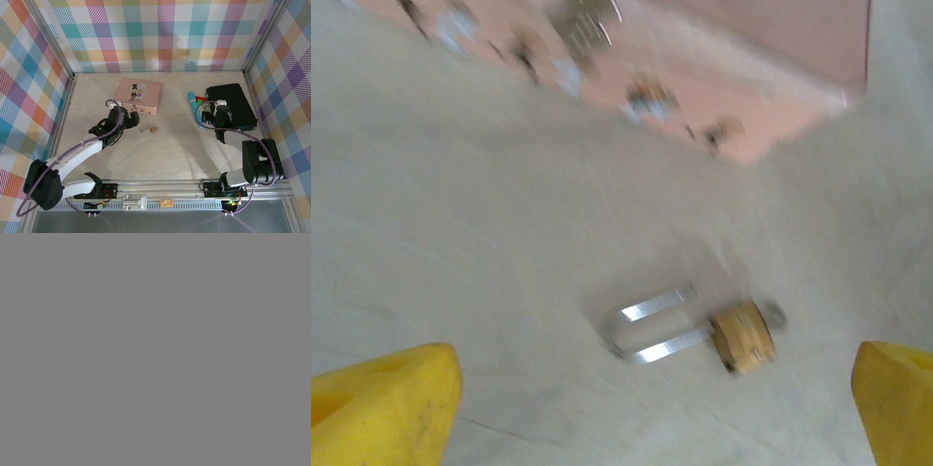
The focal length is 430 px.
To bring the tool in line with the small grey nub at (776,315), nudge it right.
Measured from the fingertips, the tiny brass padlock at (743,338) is 129 mm away.
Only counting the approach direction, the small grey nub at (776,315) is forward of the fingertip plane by 117 mm.
